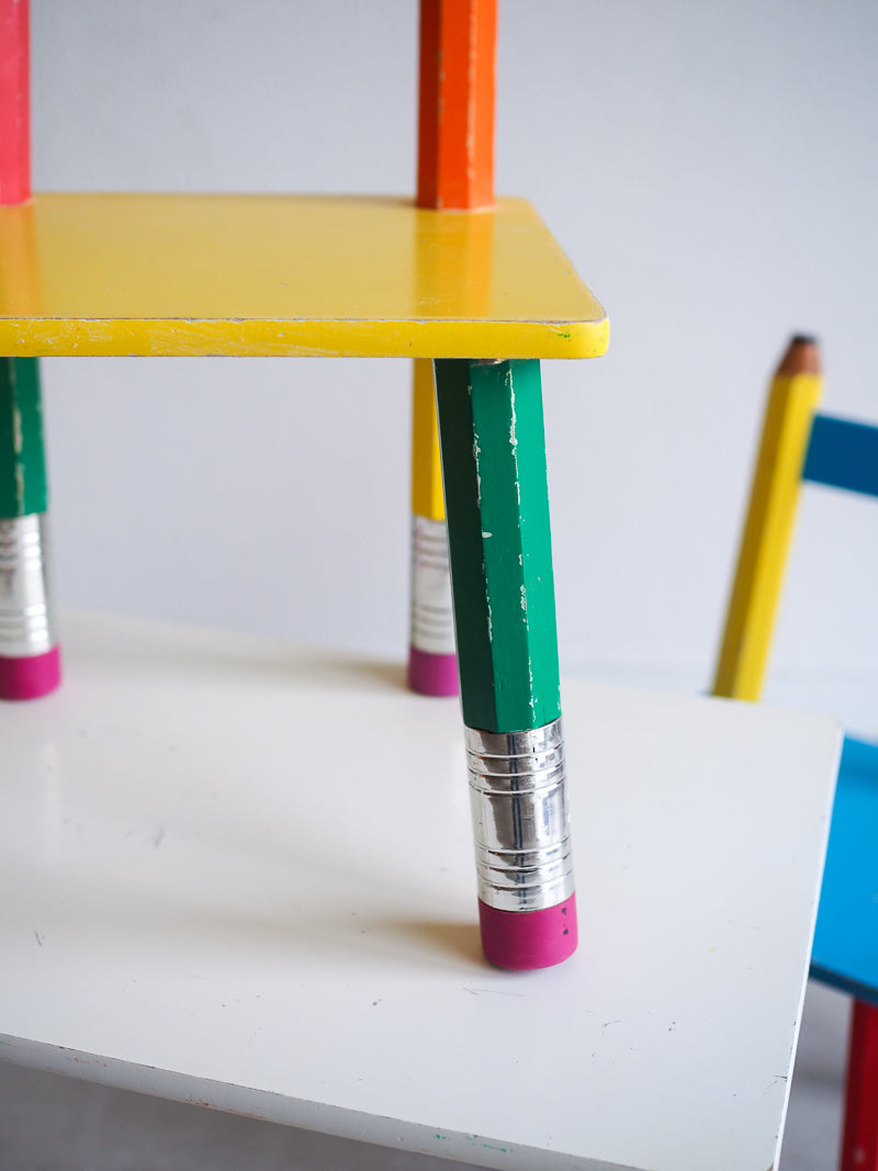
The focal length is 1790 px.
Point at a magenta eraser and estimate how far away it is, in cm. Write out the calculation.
Location: (528, 936)
Edges: (481, 939), (576, 931)
Apparent span = √((576 - 481)² + (939 - 931)²) = 95 px
Actual span ≈ 4.2 cm
Distance from the camera = focal length × actual span / apparent span = 1790 × 4.2 / 95 = 79.1 cm
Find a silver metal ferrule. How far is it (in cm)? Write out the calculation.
Location: (521, 818)
Edges: (514, 733), (528, 909)
Apparent span = √((528 - 514)² + (909 - 733)²) = 177 px
Actual span ≈ 7.5 cm
Distance from the camera = focal length × actual span / apparent span = 1790 × 7.5 / 177 = 75.8 cm
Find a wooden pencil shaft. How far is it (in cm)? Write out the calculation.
Location: (498, 542)
Edges: (485, 363), (513, 729)
Apparent span = √((513 - 485)² + (729 - 363)²) = 367 px
Actual span ≈ 14.9 cm
Distance from the camera = focal length × actual span / apparent span = 1790 × 14.9 / 367 = 72.7 cm
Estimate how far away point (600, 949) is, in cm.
80.2
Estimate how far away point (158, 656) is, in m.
1.077
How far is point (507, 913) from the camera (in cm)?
77.4
